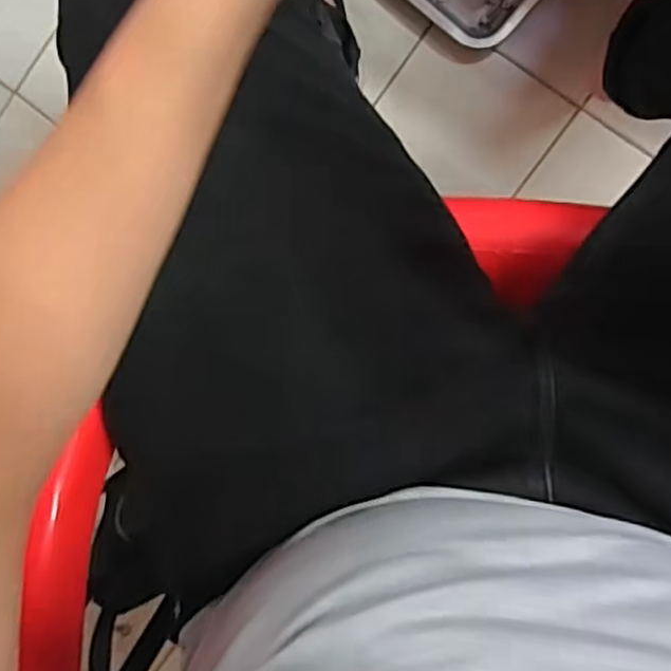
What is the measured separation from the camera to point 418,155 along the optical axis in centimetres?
83.2

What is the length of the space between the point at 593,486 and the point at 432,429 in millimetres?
73

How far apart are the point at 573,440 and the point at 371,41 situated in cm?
60.0

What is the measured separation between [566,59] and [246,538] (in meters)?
0.67

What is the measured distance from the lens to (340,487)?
0.35 m

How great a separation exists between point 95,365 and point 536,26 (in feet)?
2.25

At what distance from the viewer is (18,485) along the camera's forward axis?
264mm

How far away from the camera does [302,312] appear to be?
0.34 m

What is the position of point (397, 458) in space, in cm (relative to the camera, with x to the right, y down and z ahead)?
(2.9, 5.2, 35.8)

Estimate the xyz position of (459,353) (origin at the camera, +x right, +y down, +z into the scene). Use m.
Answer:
(0.060, 0.004, 0.359)

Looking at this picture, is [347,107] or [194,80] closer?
[194,80]

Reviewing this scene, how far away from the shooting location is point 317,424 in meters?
0.35

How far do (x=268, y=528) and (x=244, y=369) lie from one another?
6.9cm

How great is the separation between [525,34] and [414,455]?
0.59 meters

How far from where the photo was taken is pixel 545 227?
488mm

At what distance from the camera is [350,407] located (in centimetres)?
35.4

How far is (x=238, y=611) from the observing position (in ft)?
1.11

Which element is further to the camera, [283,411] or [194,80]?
[283,411]

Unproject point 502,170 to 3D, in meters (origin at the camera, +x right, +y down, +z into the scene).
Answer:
(0.200, -0.202, 0.836)

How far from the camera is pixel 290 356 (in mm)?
345
